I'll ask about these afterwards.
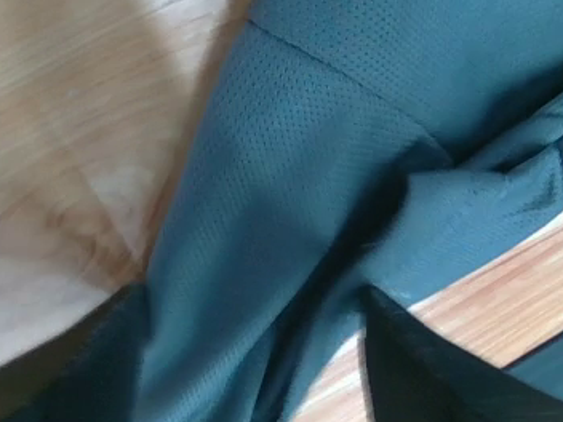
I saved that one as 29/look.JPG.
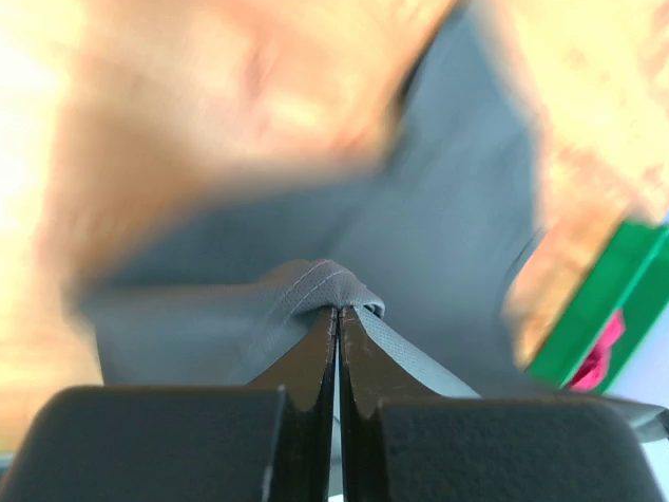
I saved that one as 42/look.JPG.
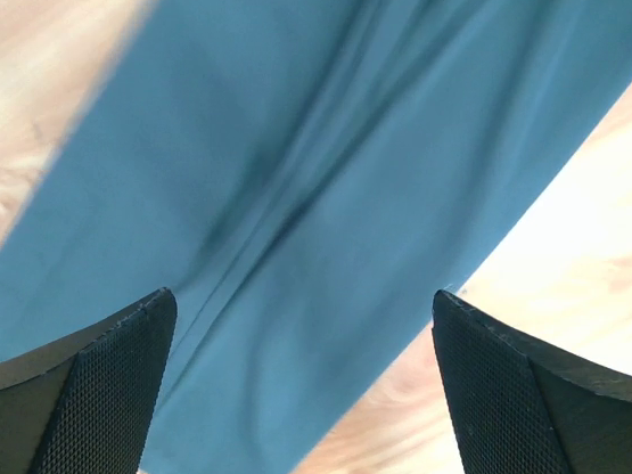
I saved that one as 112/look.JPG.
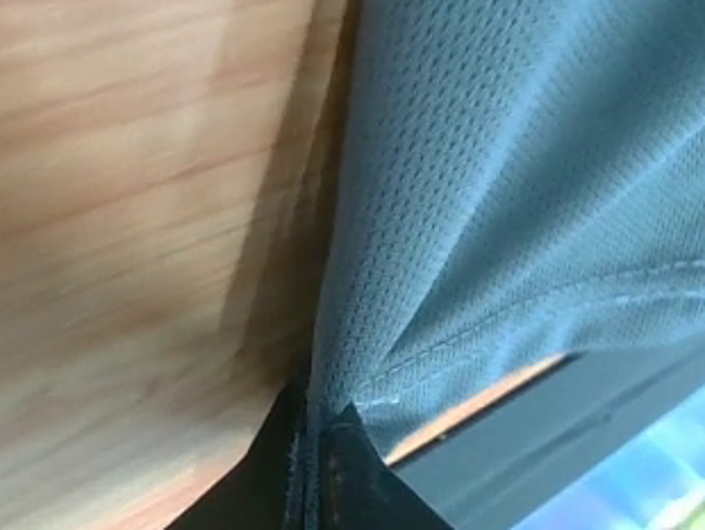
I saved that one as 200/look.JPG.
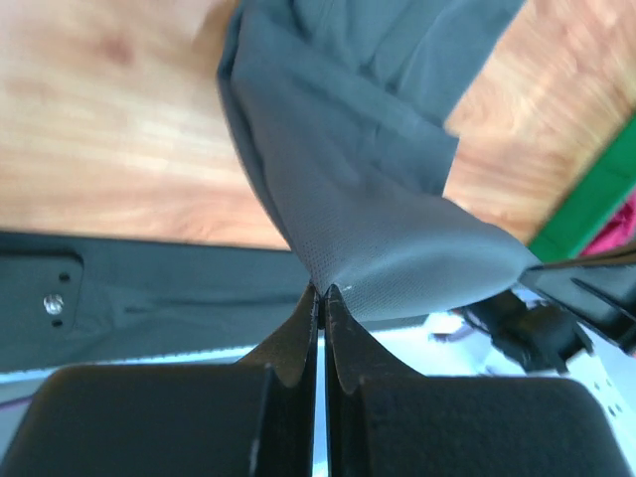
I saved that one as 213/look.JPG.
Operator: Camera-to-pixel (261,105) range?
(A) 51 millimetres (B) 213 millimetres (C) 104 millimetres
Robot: (B)
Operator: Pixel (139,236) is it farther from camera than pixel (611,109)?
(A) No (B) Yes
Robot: (A)
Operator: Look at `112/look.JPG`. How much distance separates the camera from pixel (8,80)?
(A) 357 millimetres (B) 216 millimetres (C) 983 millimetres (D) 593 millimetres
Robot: (B)
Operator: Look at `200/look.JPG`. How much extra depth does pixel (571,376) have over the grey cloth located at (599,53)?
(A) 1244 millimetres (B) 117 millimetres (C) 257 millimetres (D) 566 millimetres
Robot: (B)
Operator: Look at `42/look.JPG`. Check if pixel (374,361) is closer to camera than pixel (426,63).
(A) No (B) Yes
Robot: (B)
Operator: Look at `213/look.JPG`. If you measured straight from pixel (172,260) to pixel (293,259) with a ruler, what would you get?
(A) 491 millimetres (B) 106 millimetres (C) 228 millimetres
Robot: (B)
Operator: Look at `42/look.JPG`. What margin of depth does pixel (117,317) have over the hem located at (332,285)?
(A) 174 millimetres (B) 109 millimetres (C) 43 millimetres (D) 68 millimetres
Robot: (B)
